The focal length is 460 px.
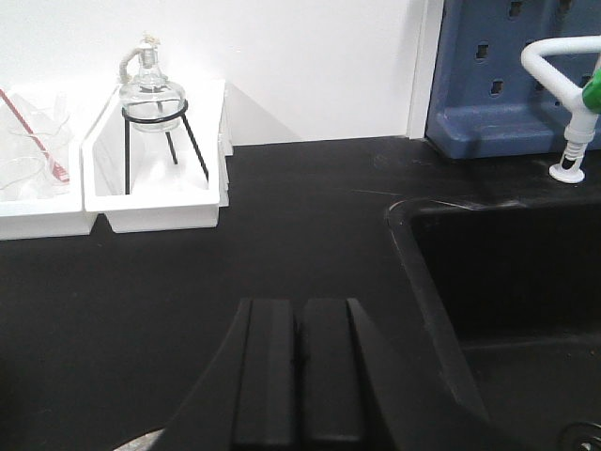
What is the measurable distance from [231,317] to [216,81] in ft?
1.230

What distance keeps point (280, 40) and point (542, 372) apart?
0.630 metres

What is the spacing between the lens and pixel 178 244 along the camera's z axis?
0.565 metres

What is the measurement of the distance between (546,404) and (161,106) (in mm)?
668

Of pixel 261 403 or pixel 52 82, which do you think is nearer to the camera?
pixel 261 403

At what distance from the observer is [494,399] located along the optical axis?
0.686 meters

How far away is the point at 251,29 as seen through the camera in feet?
2.147

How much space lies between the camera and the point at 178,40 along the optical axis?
2.155 feet

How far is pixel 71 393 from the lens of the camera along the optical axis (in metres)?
0.412

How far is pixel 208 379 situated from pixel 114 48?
674 millimetres

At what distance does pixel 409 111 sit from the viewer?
0.741 m

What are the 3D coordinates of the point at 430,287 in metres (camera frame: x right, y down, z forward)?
(0.139, 0.080, 0.499)

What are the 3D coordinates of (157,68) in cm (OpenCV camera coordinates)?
(-17.1, -17.3, 56.1)

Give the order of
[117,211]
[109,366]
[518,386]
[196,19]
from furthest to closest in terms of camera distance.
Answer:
1. [518,386]
2. [196,19]
3. [117,211]
4. [109,366]

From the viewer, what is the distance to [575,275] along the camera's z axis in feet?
2.231

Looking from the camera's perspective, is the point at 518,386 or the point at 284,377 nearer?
the point at 284,377

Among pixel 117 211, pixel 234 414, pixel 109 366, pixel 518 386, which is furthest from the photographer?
pixel 518 386

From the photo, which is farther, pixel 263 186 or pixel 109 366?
pixel 263 186

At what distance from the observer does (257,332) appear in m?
0.098

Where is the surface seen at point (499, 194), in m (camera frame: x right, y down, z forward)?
(0.264, -0.023, 0.625)

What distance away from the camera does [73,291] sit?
1.670 feet

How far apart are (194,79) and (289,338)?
0.655 m

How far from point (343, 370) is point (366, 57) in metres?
0.659
